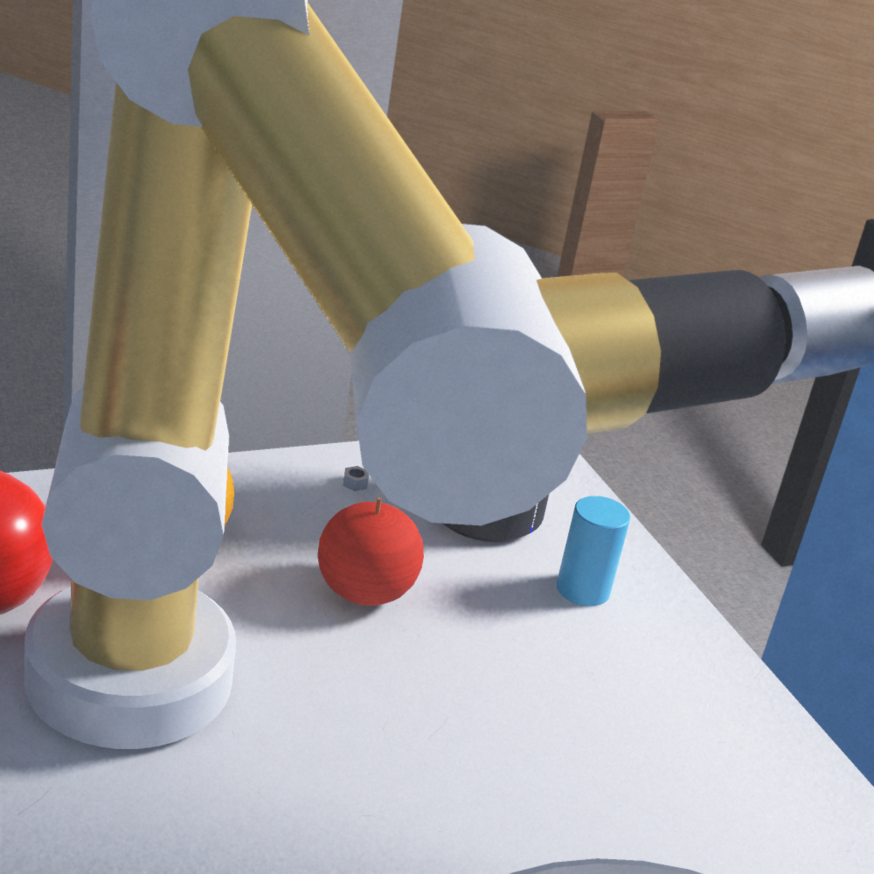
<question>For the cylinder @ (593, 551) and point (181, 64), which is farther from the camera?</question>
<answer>The cylinder @ (593, 551) is farther.</answer>
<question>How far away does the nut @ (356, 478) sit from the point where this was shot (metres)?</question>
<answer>It's 0.943 metres away.</answer>
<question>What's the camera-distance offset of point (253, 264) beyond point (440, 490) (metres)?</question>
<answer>Estimated 1.643 metres.</answer>
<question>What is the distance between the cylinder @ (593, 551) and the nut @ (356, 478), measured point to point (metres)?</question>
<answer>Around 0.175 metres, point to point.</answer>
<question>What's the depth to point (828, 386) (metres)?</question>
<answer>Point (828, 386) sits about 2.282 metres away.</answer>
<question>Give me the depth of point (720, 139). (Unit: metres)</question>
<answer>I'd estimate 3.164 metres.</answer>
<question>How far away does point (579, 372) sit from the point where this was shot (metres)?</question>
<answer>0.526 metres or so.</answer>
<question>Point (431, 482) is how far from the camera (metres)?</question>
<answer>Approximately 0.508 metres.</answer>
